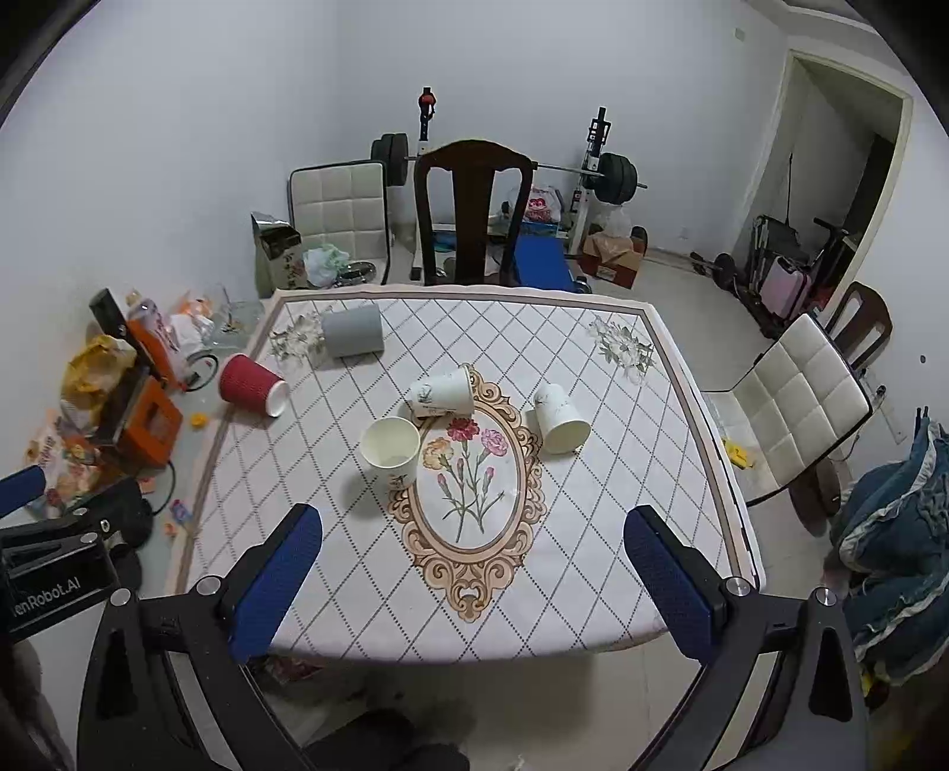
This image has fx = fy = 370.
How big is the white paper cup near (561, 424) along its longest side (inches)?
4.1 in
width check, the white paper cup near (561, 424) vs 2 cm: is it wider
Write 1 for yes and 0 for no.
1
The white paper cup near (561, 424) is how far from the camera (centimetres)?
49.4 cm
